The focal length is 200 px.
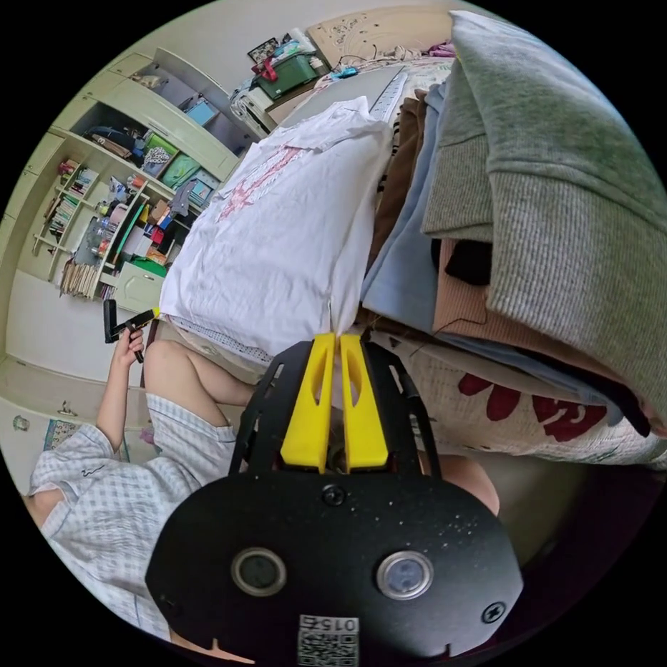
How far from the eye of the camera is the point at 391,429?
0.07m

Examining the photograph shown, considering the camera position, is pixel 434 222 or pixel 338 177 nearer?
pixel 434 222

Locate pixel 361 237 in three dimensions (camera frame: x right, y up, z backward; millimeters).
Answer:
(23, 82, -162)

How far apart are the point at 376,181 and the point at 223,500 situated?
0.896 feet

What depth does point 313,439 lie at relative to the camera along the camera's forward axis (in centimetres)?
6.3

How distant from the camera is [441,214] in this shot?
2.97 inches

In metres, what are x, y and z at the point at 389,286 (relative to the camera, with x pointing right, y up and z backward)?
(0.038, 0.032, -0.131)

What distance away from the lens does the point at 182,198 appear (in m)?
1.08

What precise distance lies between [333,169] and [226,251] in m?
0.21

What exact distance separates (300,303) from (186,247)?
500 mm

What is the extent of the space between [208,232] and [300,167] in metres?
0.26

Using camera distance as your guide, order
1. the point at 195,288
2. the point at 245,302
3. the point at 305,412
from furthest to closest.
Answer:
the point at 195,288
the point at 245,302
the point at 305,412

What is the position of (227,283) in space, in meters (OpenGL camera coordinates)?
(-0.156, 0.075, -0.271)

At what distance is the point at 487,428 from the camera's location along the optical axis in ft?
0.46

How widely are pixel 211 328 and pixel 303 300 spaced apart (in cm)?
19.9

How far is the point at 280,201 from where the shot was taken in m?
0.27

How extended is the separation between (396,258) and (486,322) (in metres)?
0.07

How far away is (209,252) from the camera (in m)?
0.34

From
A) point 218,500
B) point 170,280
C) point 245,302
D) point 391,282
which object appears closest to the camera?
point 218,500

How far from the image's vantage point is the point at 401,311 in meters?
0.13

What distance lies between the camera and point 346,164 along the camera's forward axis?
0.746 feet

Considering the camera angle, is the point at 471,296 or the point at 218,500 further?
the point at 471,296
